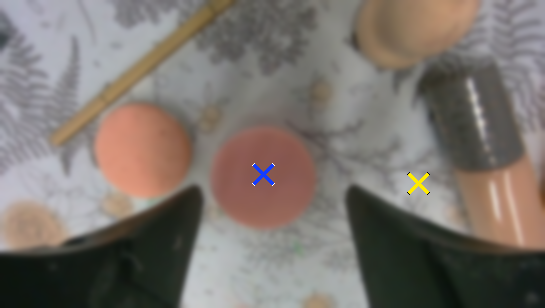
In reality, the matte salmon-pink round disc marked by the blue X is five centimetres wide.
